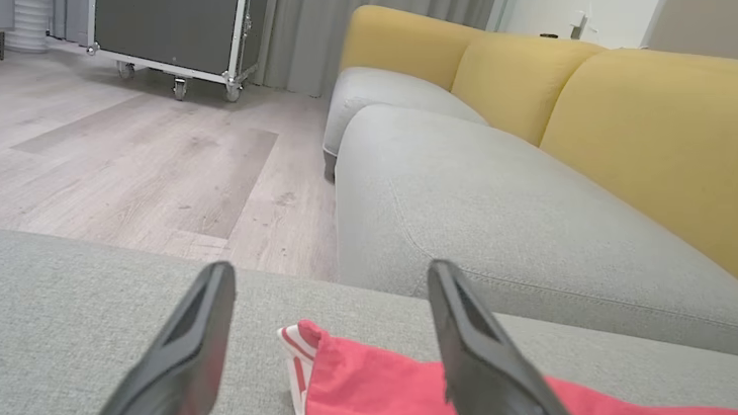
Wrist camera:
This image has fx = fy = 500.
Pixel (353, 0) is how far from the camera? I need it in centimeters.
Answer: 340.5 centimeters
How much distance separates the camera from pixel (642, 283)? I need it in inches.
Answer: 24.9 inches
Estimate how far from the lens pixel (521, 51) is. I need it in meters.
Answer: 1.951 meters
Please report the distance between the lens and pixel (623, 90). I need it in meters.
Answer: 1.304 meters
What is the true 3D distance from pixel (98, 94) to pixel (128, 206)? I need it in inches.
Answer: 48.0 inches
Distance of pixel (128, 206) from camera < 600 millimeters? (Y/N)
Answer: N
